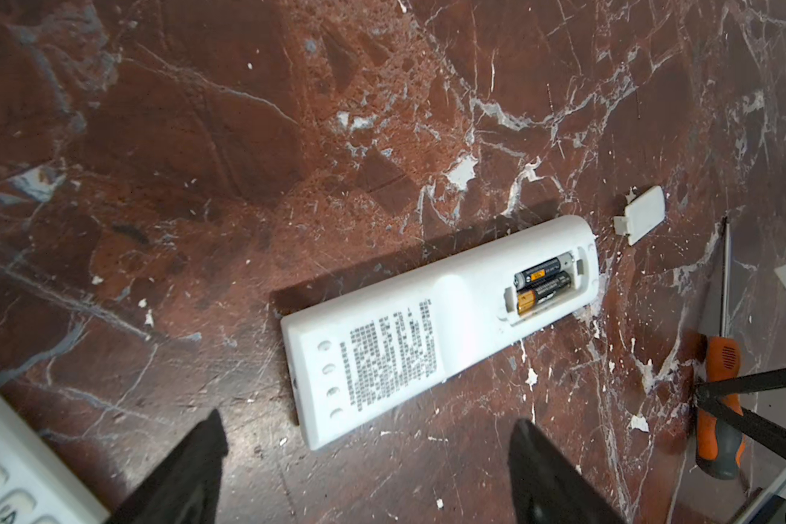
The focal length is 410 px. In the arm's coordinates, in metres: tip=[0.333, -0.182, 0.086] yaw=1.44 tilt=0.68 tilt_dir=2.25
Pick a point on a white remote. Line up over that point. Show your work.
White remote: pixel (414, 340)
Going straight down, the gripper lands at: (264, 350)
Gap right in the picture ≈ 0.058 m
Gap up in the picture ≈ 0.001 m
Picture right, in the arm's axes = (cos(yaw), sin(yaw)) = (cos(1.44), sin(1.44)) = (0.130, 0.991)
Picture up, in the arm's axes = (-sin(yaw), cos(yaw)) = (-0.991, 0.130)
Move = gap right × picture right + gap up × picture up = 0.058 × (0.130, 0.991) + 0.001 × (-0.991, 0.130) = (0.007, 0.058) m
Target = tip + move = (0.333, -0.182) + (0.007, 0.058) = (0.340, -0.124) m
Length of the move = √(0.007² + 0.058²) = 0.058 m
Lined up already (within 0.02 m)? 0.058 ≥ 0.02, so no
